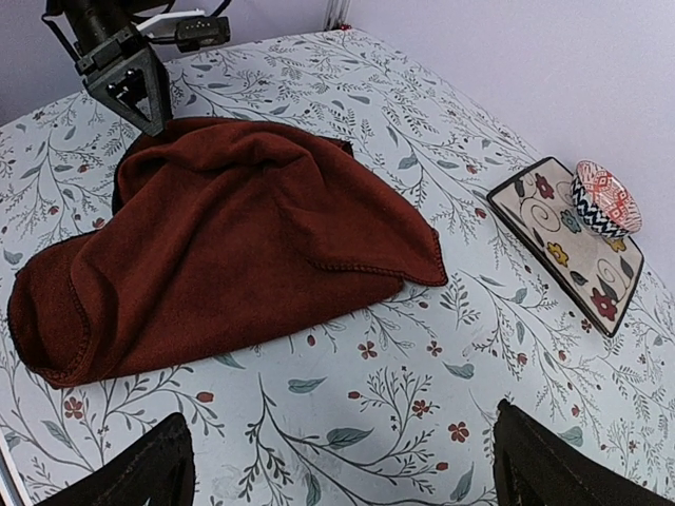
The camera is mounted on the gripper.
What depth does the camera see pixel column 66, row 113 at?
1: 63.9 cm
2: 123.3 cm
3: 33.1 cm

3

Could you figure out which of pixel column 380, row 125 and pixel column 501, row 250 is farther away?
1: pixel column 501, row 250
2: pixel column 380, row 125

2

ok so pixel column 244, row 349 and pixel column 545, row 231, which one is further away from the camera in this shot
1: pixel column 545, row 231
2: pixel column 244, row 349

1

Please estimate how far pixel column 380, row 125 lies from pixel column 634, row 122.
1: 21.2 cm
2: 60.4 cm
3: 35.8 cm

3

